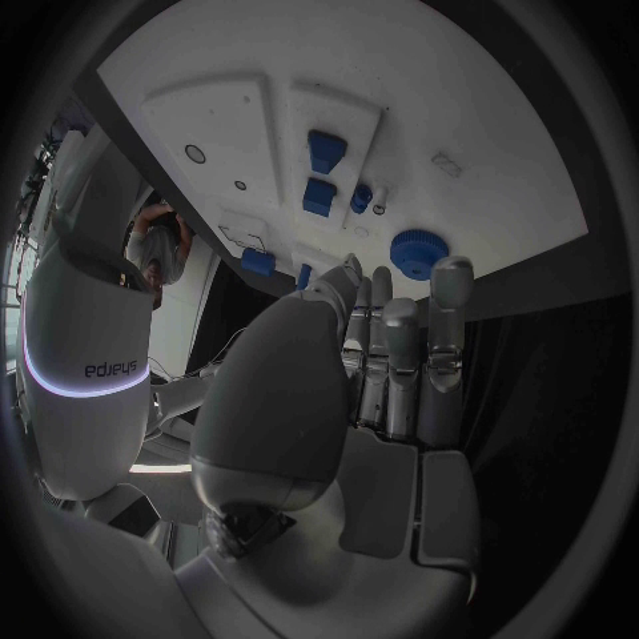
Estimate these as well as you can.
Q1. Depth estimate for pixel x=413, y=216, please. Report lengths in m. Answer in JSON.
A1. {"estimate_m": 0.134}

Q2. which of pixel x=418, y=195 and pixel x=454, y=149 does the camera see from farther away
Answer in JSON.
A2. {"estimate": "pixel x=418, y=195"}

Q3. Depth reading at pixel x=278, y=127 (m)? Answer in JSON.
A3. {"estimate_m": 0.095}

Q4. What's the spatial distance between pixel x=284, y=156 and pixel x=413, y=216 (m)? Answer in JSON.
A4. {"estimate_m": 0.115}

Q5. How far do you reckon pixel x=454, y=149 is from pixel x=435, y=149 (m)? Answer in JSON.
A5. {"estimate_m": 0.012}

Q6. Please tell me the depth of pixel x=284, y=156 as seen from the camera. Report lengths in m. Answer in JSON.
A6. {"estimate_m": 0.119}

